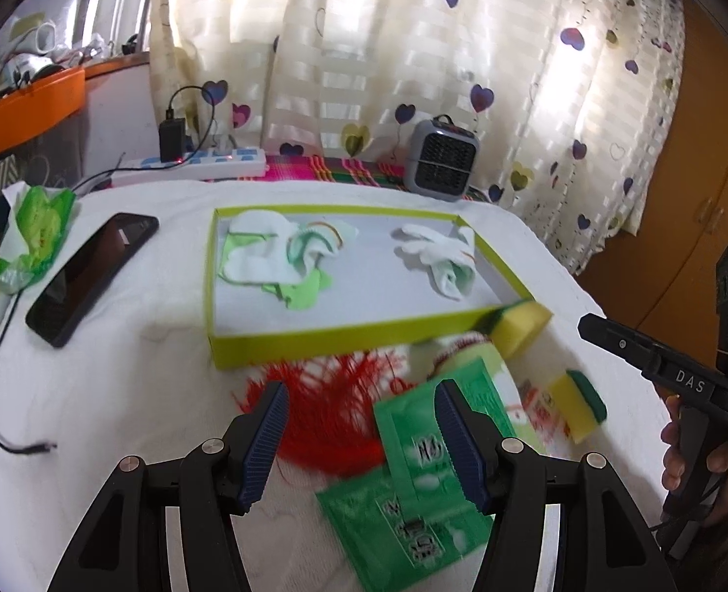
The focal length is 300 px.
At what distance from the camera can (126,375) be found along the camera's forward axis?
149 millimetres

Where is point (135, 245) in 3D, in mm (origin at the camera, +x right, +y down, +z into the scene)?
(-208, -48, 217)

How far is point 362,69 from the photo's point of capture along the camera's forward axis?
1.384 ft

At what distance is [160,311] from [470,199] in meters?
0.56

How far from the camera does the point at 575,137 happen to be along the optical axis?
657 mm

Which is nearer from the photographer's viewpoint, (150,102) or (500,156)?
(150,102)

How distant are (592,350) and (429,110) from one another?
490mm

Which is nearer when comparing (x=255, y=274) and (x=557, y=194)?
(x=255, y=274)

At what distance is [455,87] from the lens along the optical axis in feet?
1.57

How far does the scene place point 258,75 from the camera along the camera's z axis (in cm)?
38.2

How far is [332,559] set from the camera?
0.357 ft

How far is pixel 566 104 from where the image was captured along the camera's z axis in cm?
49.9

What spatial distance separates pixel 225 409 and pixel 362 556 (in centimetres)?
11.3

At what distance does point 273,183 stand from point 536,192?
680 millimetres

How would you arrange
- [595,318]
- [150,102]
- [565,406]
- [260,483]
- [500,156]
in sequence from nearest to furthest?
1. [260,483]
2. [595,318]
3. [565,406]
4. [150,102]
5. [500,156]

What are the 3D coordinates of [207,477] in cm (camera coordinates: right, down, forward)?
(-4.0, 4.5, 5.9)

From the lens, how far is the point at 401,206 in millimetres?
426

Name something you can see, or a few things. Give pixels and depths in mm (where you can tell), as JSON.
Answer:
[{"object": "yellow sponge", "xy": [520, 325], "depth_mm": 203}, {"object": "green-backed sponge", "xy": [578, 406], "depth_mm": 181}, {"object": "black phone", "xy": [90, 278]}, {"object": "shallow green-edged box", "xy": [311, 342], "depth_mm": 180}, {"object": "green tissue pack", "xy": [32, 238]}, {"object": "power strip", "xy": [190, 167], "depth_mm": 360}]
